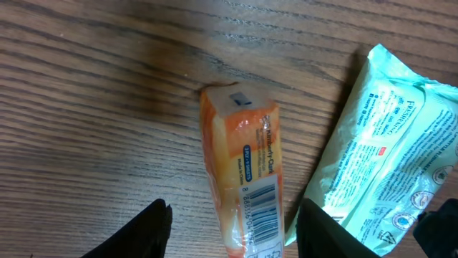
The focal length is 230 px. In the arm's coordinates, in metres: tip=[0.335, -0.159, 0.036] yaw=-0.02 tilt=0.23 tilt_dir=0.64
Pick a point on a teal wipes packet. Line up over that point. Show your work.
Teal wipes packet: pixel (388, 160)
Where the gripper would land: (227, 212)
Offset right in the image ≈ 0.096 m
Offset up in the image ≈ 0.005 m
Image right, in the arm's axes = (cos(yaw), sin(yaw)) = (cos(-0.02), sin(-0.02)) = (1.000, -0.020)
Image up, in the arm's axes = (-sin(yaw), cos(yaw)) = (0.020, 1.000)
Move = offset right × image right + offset up × image up = 0.096 × (1.000, -0.020) + 0.005 × (0.020, 1.000) = (0.096, 0.003) m
New position = tip + move = (0.335, -0.159) + (0.096, 0.003) = (0.431, -0.156) m
Length of the move = √(0.096² + 0.003²) = 0.096 m
Lined up to begin with (within 0.02 m)? 0.096 ≥ 0.02, so no
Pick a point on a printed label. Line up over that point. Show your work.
Printed label: pixel (258, 194)
Where the gripper would land: (227, 212)
Offset right in the image ≈ 0.010 m
Offset up in the image ≈ 0.013 m
Image right, in the arm's axes = (cos(yaw), sin(yaw)) = (cos(-0.02), sin(-0.02)) = (1.000, -0.020)
Image up, in the arm's axes = (-sin(yaw), cos(yaw)) = (0.020, 1.000)
Move = offset right × image right + offset up × image up = 0.010 × (1.000, -0.020) + 0.013 × (0.020, 1.000) = (0.010, 0.013) m
New position = tip + move = (0.335, -0.159) + (0.010, 0.013) = (0.345, -0.146) m
Length of the move = √(0.010² + 0.013²) = 0.016 m
Lined up to begin with (within 0.02 m)? 0.016 < 0.02, so yes
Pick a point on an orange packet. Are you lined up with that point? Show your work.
Orange packet: pixel (239, 112)
Where the gripper would land: (227, 212)
Offset right in the image ≈ 0.002 m
Offset up in the image ≈ 0.044 m
Image right, in the arm's axes = (cos(yaw), sin(yaw)) = (cos(-0.02), sin(-0.02)) = (1.000, -0.020)
Image up, in the arm's axes = (-sin(yaw), cos(yaw)) = (0.020, 1.000)
Move = offset right × image right + offset up × image up = 0.002 × (1.000, -0.020) + 0.044 × (0.020, 1.000) = (0.003, 0.044) m
New position = tip + move = (0.335, -0.159) + (0.003, 0.044) = (0.338, -0.115) m
Length of the move = √(0.003² + 0.044²) = 0.044 m
Lined up (within 0.02 m)? 0.044 ≥ 0.02, so no
